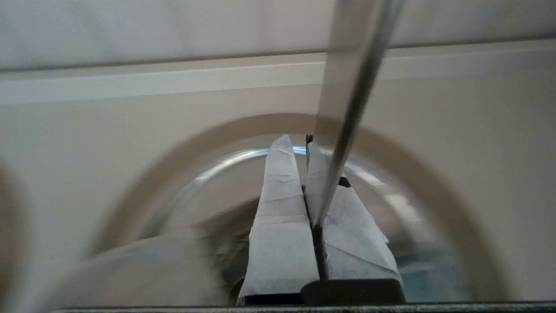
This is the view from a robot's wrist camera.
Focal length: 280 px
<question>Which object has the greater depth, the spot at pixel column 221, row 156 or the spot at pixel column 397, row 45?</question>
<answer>The spot at pixel column 397, row 45.</answer>
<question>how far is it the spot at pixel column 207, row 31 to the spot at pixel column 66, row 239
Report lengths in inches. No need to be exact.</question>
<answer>Approximately 9 inches.</answer>
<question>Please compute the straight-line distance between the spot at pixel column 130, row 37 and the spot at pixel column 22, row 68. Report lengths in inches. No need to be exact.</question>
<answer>Approximately 5 inches.</answer>
